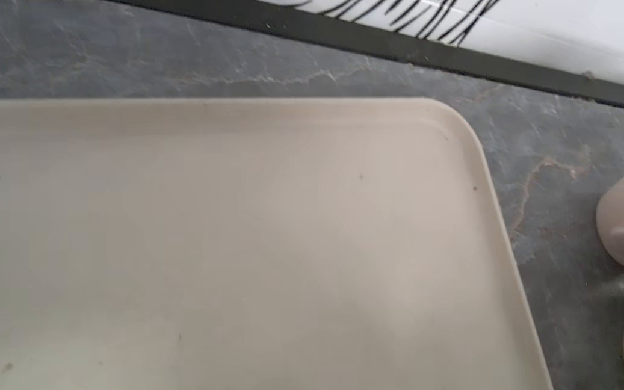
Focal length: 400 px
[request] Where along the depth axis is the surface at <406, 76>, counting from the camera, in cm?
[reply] 24.8
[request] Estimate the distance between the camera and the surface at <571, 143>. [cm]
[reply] 27.6
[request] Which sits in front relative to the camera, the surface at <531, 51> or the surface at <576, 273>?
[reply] surface at <576, 273>
